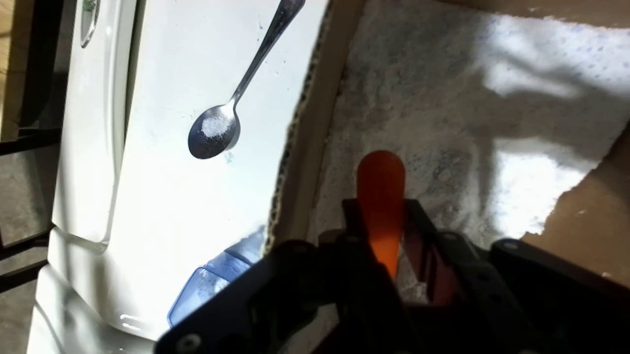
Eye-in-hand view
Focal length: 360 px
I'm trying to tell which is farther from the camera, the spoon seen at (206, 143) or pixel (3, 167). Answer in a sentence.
Of the spoon seen at (206, 143) and pixel (3, 167), the more remote from the camera is pixel (3, 167).
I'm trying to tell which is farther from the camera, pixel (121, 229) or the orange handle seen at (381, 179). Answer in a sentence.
Of pixel (121, 229) and the orange handle seen at (381, 179), the more remote from the camera is pixel (121, 229).
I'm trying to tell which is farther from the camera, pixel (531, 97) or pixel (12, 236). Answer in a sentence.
Of pixel (531, 97) and pixel (12, 236), the more remote from the camera is pixel (12, 236).
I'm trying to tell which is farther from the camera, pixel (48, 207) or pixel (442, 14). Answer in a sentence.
Of pixel (48, 207) and pixel (442, 14), the more remote from the camera is pixel (48, 207).
